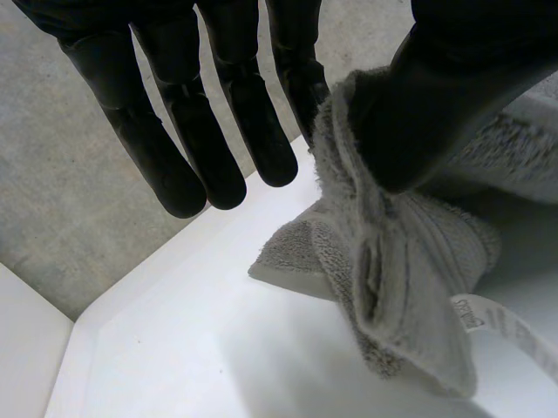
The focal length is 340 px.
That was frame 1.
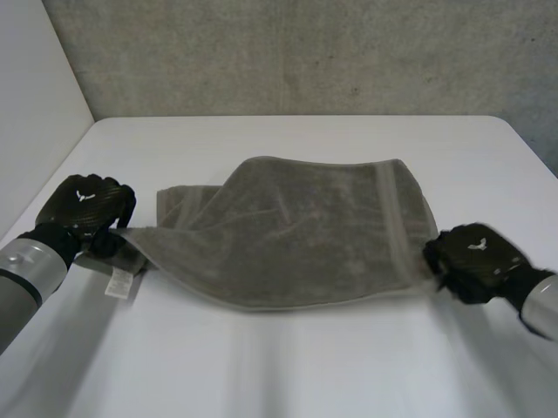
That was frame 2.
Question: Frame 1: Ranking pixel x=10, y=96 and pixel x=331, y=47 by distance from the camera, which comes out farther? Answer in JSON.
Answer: {"result": "pixel x=331, y=47"}

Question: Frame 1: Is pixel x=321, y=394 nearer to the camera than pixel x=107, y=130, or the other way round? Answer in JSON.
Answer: {"result": "pixel x=321, y=394"}

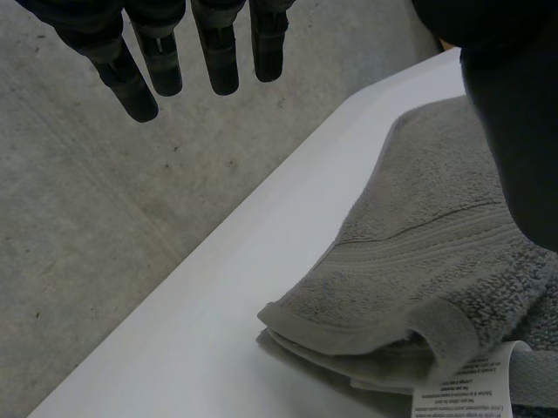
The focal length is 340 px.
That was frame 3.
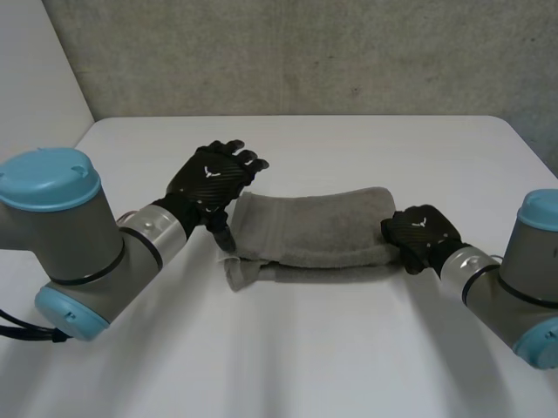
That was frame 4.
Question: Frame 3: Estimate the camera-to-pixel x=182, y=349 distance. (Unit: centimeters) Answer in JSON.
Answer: {"result_cm": 37.5}

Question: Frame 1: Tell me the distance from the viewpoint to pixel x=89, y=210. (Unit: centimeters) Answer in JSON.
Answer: {"result_cm": 61.8}

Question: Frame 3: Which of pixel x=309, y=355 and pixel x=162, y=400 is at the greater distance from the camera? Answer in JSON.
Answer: {"result": "pixel x=162, y=400"}

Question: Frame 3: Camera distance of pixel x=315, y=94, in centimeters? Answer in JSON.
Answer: {"result_cm": 87.6}

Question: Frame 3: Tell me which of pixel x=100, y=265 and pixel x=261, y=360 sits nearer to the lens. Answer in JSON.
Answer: {"result": "pixel x=261, y=360"}

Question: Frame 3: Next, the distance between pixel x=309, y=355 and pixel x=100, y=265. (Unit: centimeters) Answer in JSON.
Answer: {"result_cm": 44.9}

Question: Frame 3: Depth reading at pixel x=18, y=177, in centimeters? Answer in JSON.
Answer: {"result_cm": 50.6}

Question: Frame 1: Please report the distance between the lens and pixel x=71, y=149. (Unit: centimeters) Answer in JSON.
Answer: {"result_cm": 59.0}

